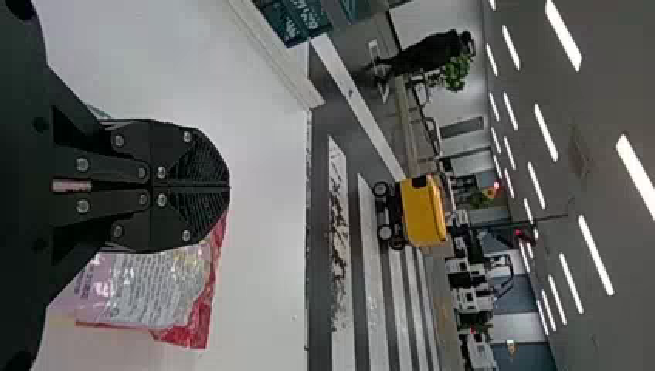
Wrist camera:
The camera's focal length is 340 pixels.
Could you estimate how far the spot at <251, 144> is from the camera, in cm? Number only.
50.6
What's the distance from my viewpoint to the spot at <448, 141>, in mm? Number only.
11798
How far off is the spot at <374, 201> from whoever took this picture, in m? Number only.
3.948
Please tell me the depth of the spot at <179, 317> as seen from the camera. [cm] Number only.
26.7
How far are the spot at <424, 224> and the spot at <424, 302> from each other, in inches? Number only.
88.7
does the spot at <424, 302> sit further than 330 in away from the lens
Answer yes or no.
No.
